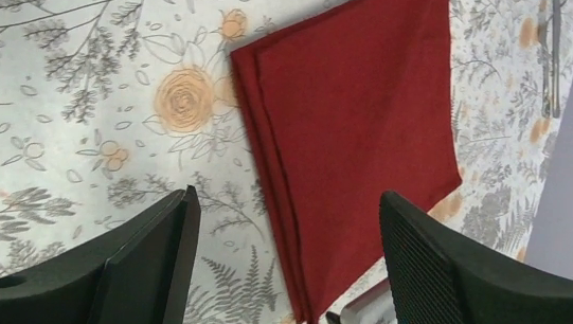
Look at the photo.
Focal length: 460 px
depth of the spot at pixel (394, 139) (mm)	409
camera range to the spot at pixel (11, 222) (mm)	223
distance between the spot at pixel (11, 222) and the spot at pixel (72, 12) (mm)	106
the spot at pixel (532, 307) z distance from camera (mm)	54
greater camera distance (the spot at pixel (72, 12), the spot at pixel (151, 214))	spot at pixel (72, 12)
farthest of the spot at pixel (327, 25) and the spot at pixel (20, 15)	spot at pixel (327, 25)
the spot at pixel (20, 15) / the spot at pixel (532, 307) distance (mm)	224
